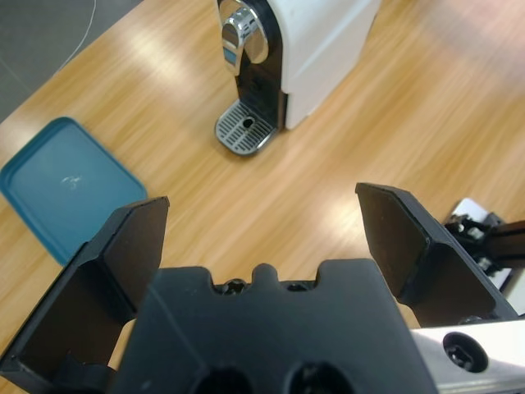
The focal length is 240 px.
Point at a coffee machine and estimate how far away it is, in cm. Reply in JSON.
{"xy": [288, 58], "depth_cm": 25.3}
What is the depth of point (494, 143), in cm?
39.3
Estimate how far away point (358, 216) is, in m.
0.38
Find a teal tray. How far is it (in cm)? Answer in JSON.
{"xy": [62, 189], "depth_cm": 39.9}
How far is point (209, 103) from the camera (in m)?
0.42
